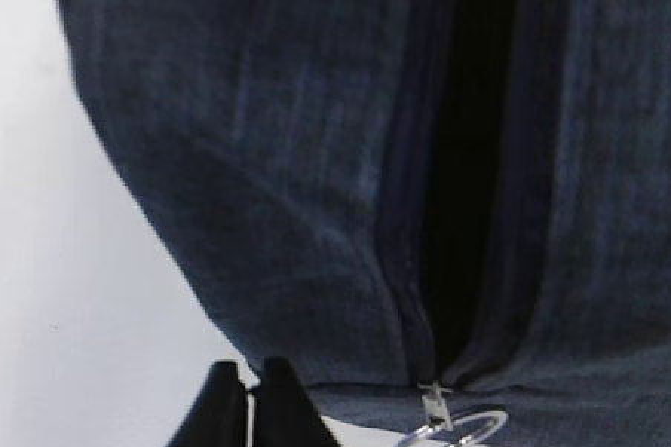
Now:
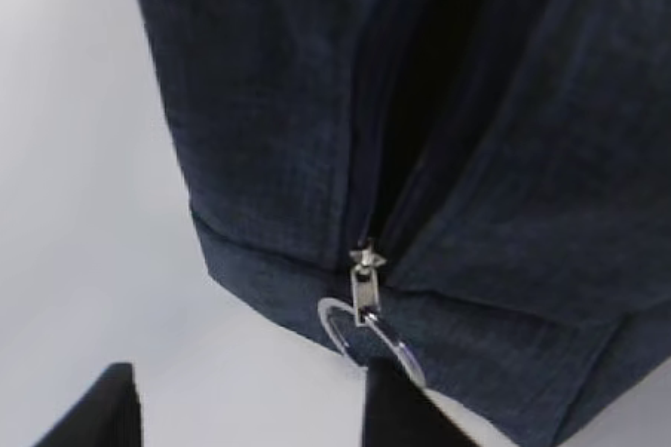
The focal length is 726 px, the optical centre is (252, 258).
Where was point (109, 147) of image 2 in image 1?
[157, 264]
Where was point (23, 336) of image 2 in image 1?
out of view
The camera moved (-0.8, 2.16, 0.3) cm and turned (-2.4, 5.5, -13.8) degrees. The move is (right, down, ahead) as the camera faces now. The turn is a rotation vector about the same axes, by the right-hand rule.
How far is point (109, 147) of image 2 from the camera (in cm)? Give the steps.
Match in image 1: (157, 264)
Lens distortion: small
With the camera's turn undone = (157, 264) rotated by (2.4, -5.5, 13.8) degrees = (91, 202)
Disparity in y = 202 − 147 = 55 px
Pixels from centre = 202 − 258 = -56 px
Depth = (focal length × move down − pixels from centre × move ahead) ÷ disparity = (726 × 2.16 − (-56) × 0.3) ÷ 55 = (1568.16 − (-16.8)) ÷ 55 = 1584.96 ÷ 55 = 28.8 cm
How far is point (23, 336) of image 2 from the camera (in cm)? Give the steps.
Match in image 1: out of view, so can't triangulate
Depth ≈ 26.6 cm
